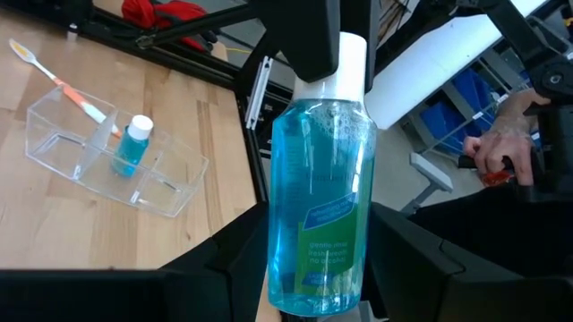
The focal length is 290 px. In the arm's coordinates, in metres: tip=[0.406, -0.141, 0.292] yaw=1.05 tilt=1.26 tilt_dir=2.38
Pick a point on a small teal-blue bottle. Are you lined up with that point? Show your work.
Small teal-blue bottle: pixel (325, 126)
Going straight down, the gripper lands at: (316, 214)
Offset right in the picture ≈ -0.021 m (measured parallel to the ground, though from here the point appears right of the landing spot)
Offset up in the picture ≈ 0.004 m
Picture right, in the arm's axes = (cos(yaw), sin(yaw)) = (cos(1.05), sin(1.05)) = (0.498, 0.867)
Picture up, in the arm's axes = (-sin(yaw), cos(yaw)) = (-0.867, 0.498)
Move = offset right × picture right + offset up × picture up = -0.021 × (0.498, 0.867) + 0.004 × (-0.867, 0.498) = (-0.014, -0.016) m
Goal = tip + move = (0.406, -0.141) + (-0.014, -0.016) = (0.392, -0.157) m
Distance to move = √((-0.014)² + (-0.016)²) = 0.021 m
Lined up (within 0.02 m)? 0.021 ≥ 0.02, so no
